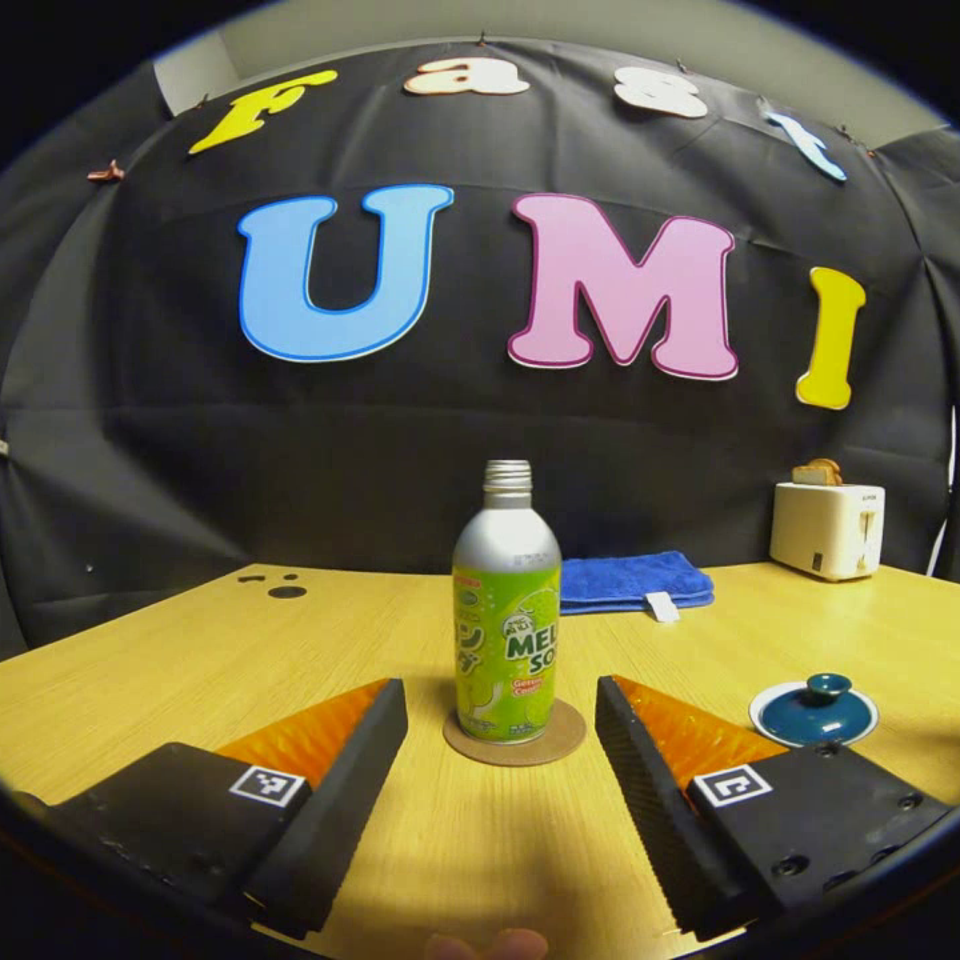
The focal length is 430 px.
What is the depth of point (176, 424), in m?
0.50
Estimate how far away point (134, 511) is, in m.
0.52
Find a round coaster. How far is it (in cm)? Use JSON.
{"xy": [518, 755], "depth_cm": 20.4}
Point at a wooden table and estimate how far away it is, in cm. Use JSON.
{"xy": [183, 667], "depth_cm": 26.3}
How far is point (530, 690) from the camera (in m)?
0.21
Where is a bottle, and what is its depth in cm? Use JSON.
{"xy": [506, 619], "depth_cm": 20.1}
